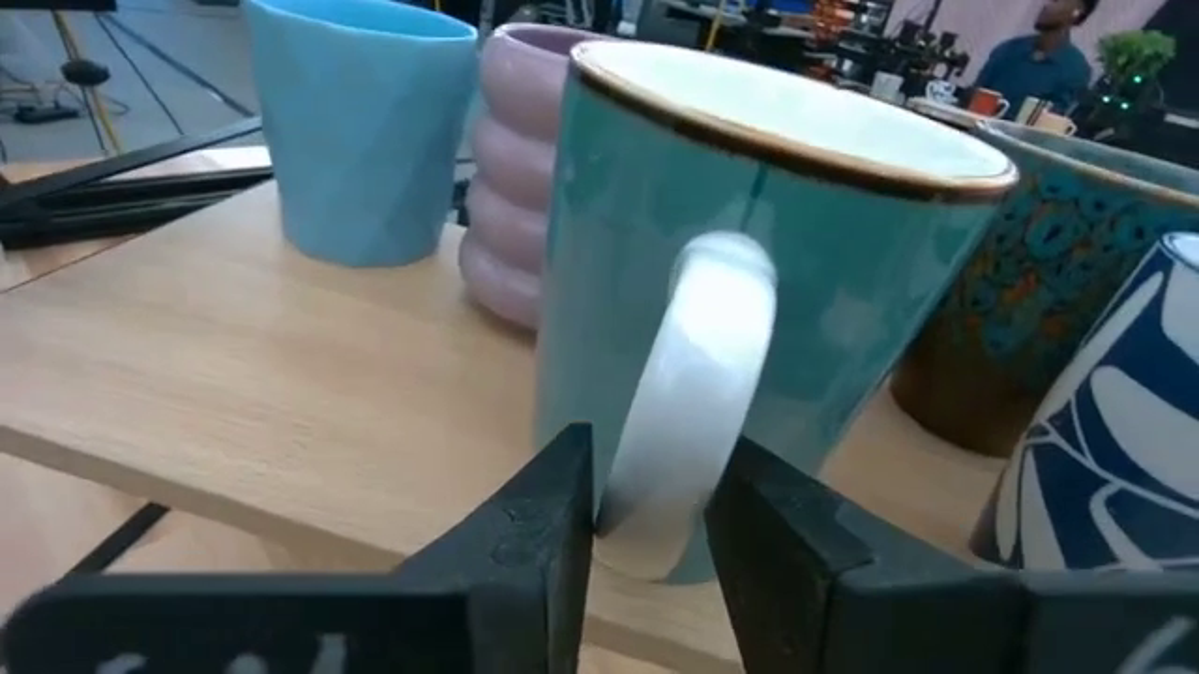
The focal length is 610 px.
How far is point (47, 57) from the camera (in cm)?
290.7
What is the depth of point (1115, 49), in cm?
222.0
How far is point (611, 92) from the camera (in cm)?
9.6
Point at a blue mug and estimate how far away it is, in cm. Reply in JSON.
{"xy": [1093, 508], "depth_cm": 14.1}
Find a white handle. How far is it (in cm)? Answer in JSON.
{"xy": [701, 373], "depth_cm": 7.6}
